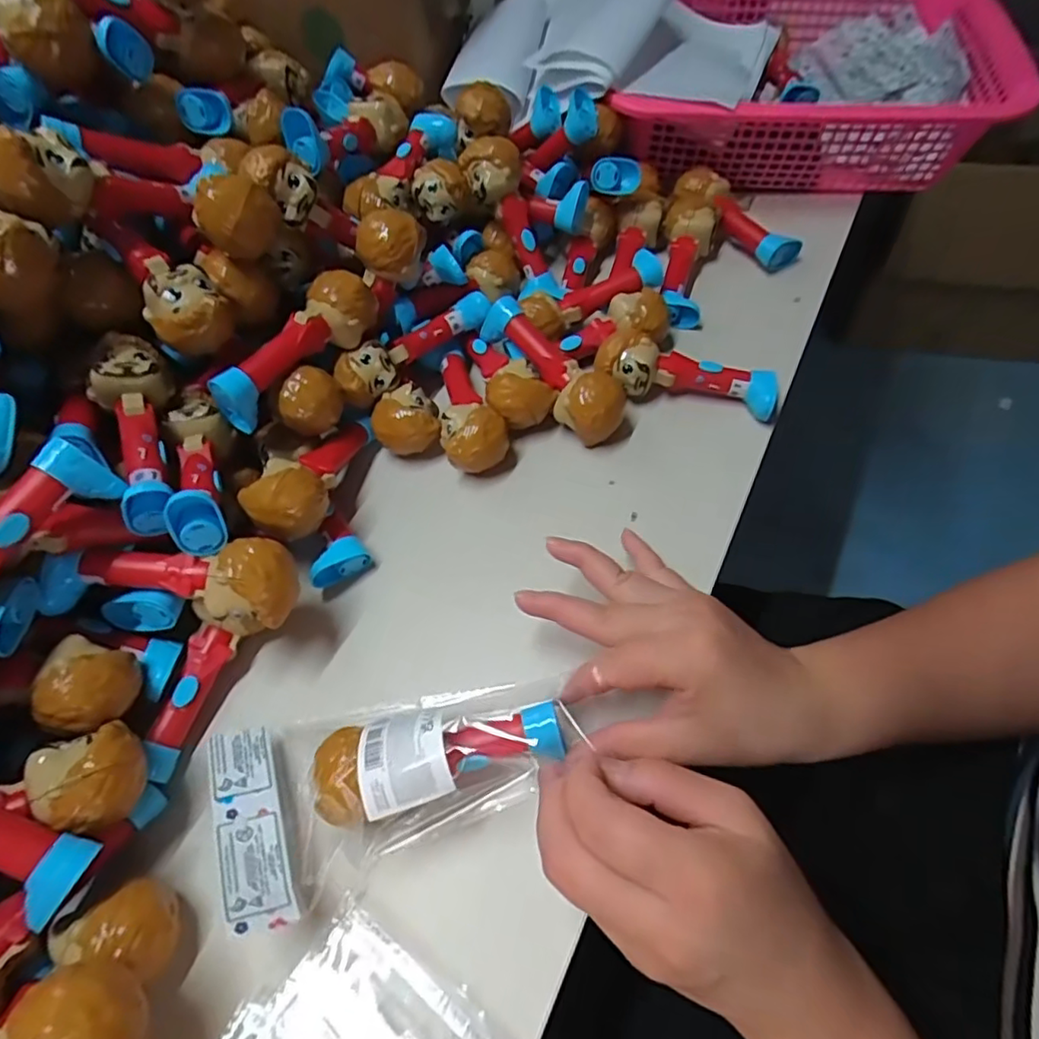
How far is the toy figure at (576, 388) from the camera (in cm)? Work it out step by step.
Endpoints: (488, 310), (619, 427)
Actual size ~ 12.5 cm
Size in the image = sqrt((619 - 488)**2 + (427 - 310)**2) = 176 px
Focal length ~ 610 px
Depth = focal length * actual size / size in the image = 610 * 12.5 / 176 = 43.3 cm
